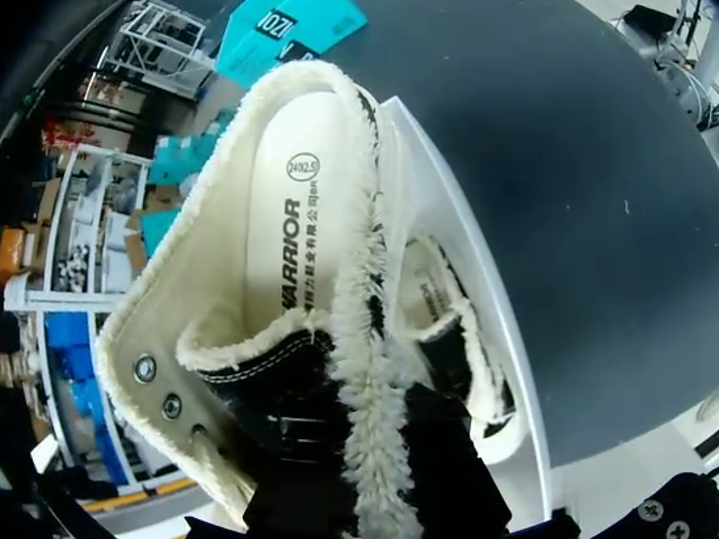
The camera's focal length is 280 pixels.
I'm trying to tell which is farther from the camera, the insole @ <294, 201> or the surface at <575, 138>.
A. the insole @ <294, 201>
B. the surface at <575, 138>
B
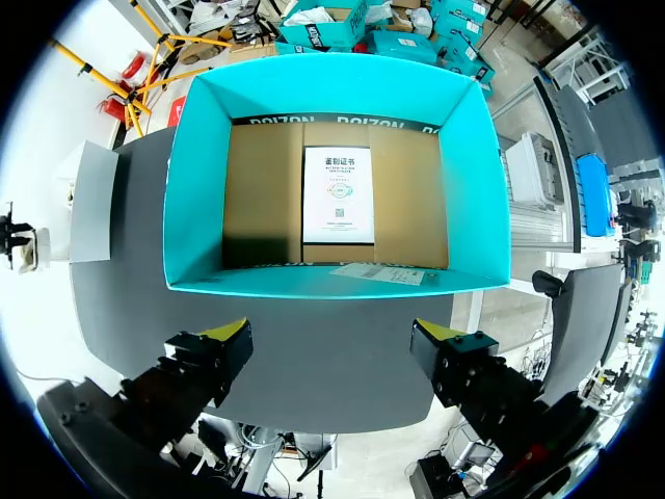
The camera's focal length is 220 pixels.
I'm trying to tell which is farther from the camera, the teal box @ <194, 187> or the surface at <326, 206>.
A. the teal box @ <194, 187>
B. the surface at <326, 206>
B
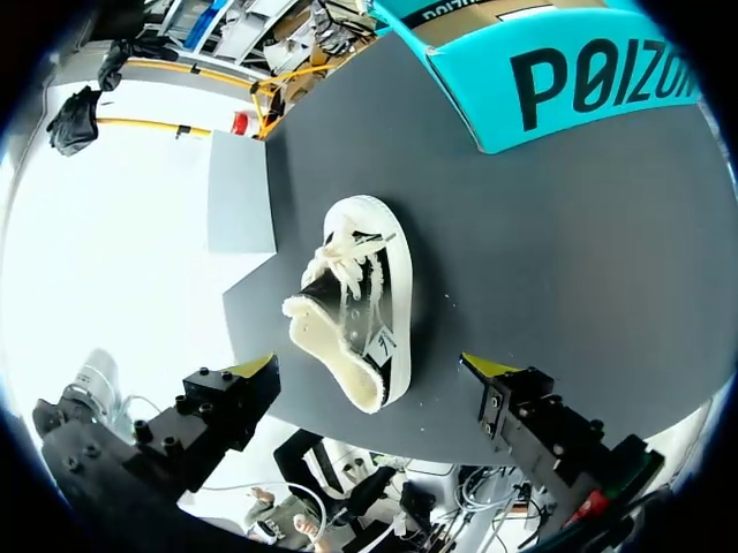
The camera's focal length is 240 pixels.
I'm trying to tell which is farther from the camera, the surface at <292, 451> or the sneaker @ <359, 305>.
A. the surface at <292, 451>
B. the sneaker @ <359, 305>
A
